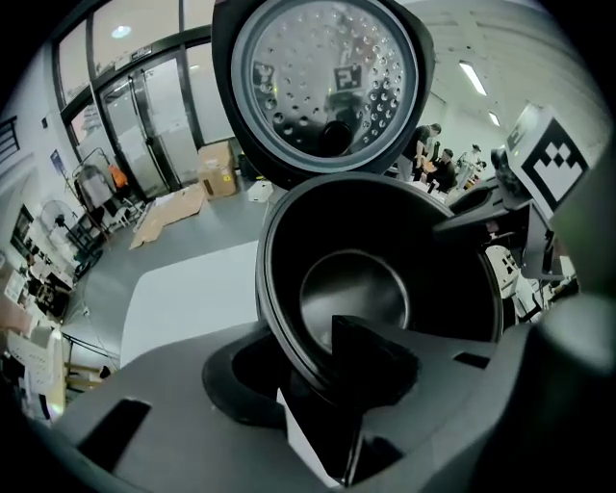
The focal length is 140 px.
Query: Camera distance of the spot at (296, 167)?
Result: About 174 mm.
Query: does the camera sit more than 900 mm from the spot at (228, 260)
Return a boolean.
Result: False
Query: What is the depth value of the spot at (182, 221)?
Result: About 1606 mm.
Query: Which is closest to the camera between the spot at (294, 172) and the spot at (266, 187)?
Result: The spot at (294, 172).
Query: Estimate the distance between the camera and the spot at (365, 141).
Result: About 176 mm.
Query: Checking: how far is the spot at (301, 120) from my camera right now?
Result: About 136 mm.
Query: I'd like to know the distance between the spot at (294, 172) and the spot at (266, 187).
Result: About 1859 mm.
